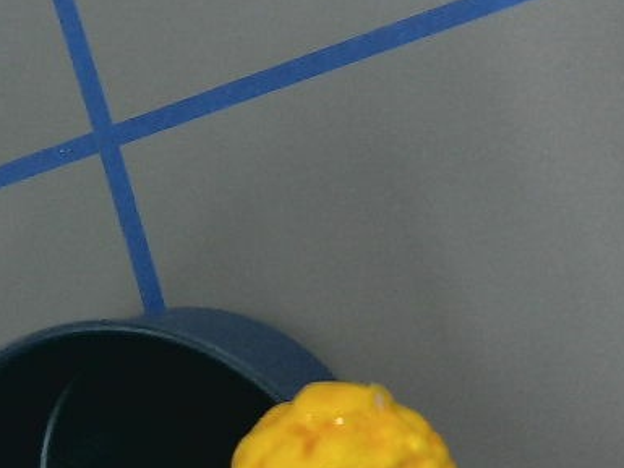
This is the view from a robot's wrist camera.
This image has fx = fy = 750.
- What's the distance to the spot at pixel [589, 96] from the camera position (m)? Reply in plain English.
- From where the picture was taken, the spot at pixel [589, 96] is about 0.300m away.
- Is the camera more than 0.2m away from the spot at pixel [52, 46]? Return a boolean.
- True
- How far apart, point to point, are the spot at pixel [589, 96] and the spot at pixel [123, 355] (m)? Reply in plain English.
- Measured in 3D, the distance from the spot at pixel [589, 96] to the spot at pixel [123, 355] is 0.226m.
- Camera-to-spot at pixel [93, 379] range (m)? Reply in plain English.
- From where the picture was taken, the spot at pixel [93, 379] is about 0.339m away.
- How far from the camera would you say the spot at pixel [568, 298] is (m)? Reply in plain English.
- Seen from the camera, the spot at pixel [568, 298] lies at a depth of 0.306m.
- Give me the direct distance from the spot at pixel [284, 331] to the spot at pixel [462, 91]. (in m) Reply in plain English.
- A straight line from the spot at pixel [284, 331] to the spot at pixel [462, 91] would be 0.127m long.
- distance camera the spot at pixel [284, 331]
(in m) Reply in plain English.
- The spot at pixel [284, 331] lies at roughly 0.328m from the camera.
